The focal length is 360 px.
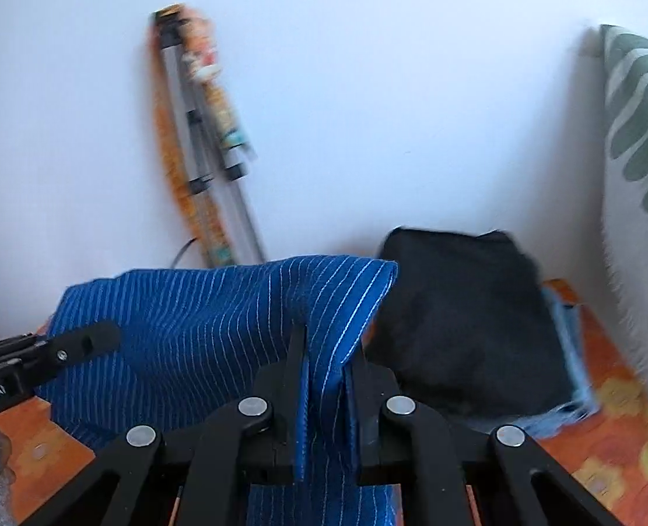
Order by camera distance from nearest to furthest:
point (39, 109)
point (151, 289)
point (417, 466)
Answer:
point (417, 466), point (151, 289), point (39, 109)

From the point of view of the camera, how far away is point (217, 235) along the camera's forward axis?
0.542 meters

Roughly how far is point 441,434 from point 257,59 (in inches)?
20.03

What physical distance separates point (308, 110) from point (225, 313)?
39.4 centimetres

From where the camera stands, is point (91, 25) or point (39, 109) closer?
point (91, 25)

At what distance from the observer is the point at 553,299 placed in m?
0.407

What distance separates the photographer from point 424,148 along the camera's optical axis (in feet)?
1.553

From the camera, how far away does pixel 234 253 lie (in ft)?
1.865

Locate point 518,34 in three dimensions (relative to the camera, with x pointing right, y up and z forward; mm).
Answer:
(276, 316, 373)

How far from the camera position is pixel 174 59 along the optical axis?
15.57 inches

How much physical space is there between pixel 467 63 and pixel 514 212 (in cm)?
23.3

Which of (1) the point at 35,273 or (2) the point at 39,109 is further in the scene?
(1) the point at 35,273

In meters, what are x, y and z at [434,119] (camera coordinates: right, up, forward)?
(0.154, 0.198, 0.452)

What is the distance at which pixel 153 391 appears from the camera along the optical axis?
0.553ft

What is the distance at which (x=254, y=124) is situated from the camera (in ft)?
1.600

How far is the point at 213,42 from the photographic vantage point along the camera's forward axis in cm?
43.3

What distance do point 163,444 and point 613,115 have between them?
557 millimetres

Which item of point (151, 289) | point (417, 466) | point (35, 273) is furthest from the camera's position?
point (35, 273)

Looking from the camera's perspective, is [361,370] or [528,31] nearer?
[361,370]

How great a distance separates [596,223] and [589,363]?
0.841ft

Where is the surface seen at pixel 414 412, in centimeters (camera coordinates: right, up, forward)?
(2.1, -3.5, 7.7)

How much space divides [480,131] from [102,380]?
0.512 metres

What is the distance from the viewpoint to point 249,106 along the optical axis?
1.562 feet
